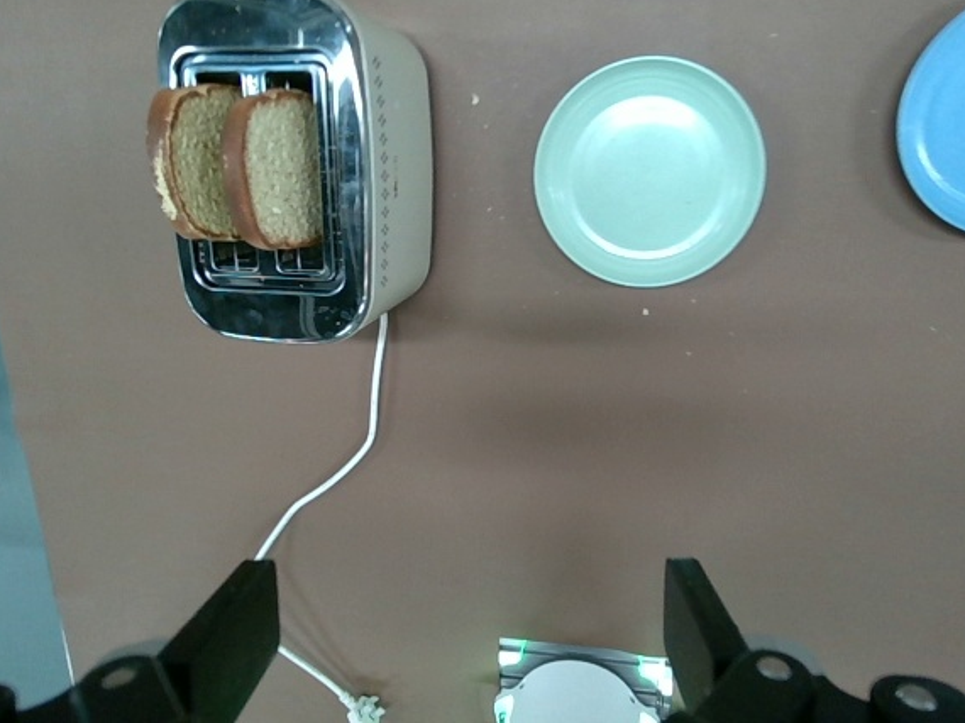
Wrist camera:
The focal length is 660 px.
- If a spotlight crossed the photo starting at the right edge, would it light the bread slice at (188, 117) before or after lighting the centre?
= after
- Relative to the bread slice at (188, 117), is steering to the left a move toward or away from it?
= toward
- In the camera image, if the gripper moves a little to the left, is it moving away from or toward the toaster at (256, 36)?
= toward
